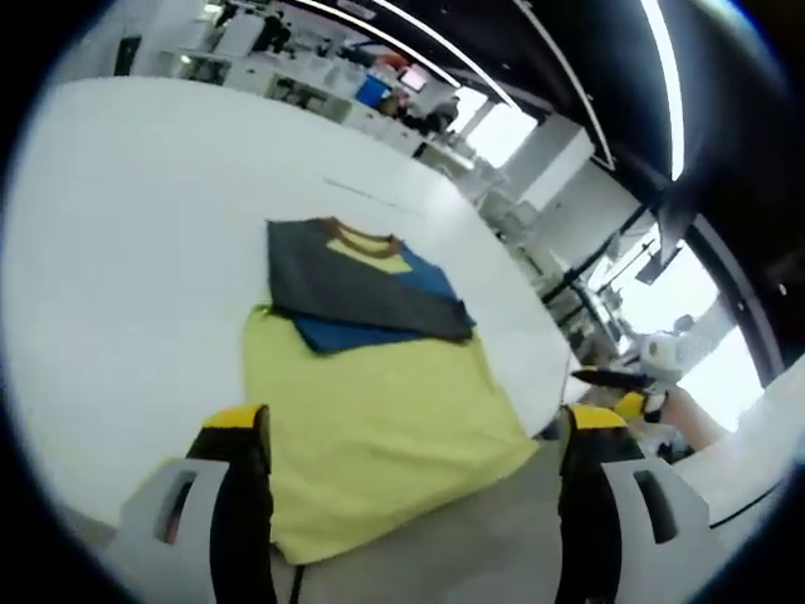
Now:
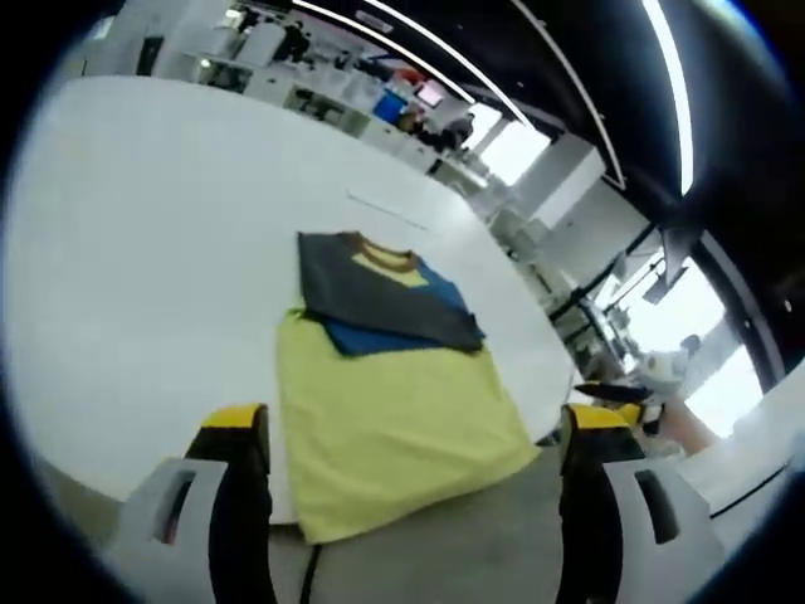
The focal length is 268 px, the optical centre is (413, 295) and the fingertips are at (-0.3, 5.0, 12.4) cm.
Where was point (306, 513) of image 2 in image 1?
[285, 533]
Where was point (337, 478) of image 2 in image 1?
[316, 494]
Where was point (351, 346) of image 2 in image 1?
[325, 343]
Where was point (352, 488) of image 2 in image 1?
[334, 504]
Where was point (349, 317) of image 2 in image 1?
[321, 311]
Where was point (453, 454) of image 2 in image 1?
[443, 459]
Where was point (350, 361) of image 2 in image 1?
[324, 360]
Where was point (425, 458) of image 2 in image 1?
[413, 465]
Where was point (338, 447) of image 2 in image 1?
[316, 458]
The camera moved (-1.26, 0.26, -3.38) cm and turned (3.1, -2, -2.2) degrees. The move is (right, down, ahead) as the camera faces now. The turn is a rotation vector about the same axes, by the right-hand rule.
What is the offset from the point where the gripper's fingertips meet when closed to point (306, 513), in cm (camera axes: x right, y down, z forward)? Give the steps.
In image 1: (285, 533)
Lens distortion: too large to triangulate
Depth by eye ≈ 14.7 cm
Right of the camera ≈ -8.5 cm
Down from the camera ≈ 17.4 cm
From the fingertips = (right, down, depth) - fingertips = (-8.5, 17.4, 14.7) - (-0.3, 5.0, 12.4) = (-8.2, 12.4, 2.3) cm
Would the fingertips close on that exact spot? no
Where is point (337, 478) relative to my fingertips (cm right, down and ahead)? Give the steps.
In image 1: (316, 494)
Lens distortion: too large to triangulate
Depth by eye ≈ 18.5 cm
Right of the camera ≈ -6.5 cm
Down from the camera ≈ 15.8 cm
From the fingertips = (right, down, depth) - fingertips = (-6.5, 15.8, 18.5) - (-0.3, 5.0, 12.4) = (-6.2, 10.8, 6.1) cm
Would the fingertips close on that exact spot? no
